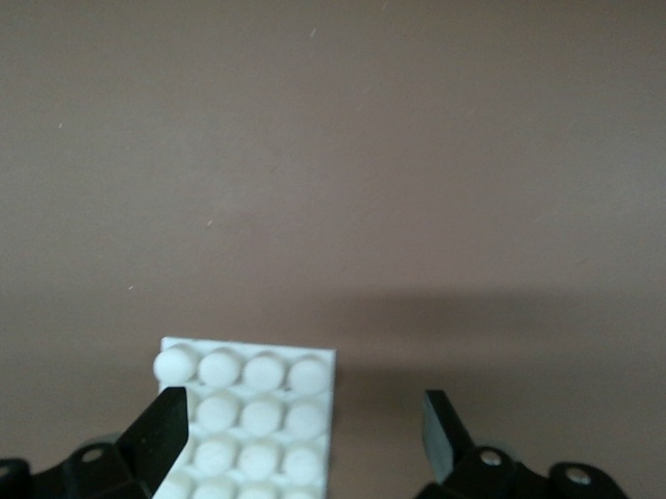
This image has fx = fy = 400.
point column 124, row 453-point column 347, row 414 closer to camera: point column 124, row 453
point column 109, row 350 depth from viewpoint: 305mm
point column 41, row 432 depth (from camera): 308mm
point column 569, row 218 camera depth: 288mm
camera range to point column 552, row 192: 288mm
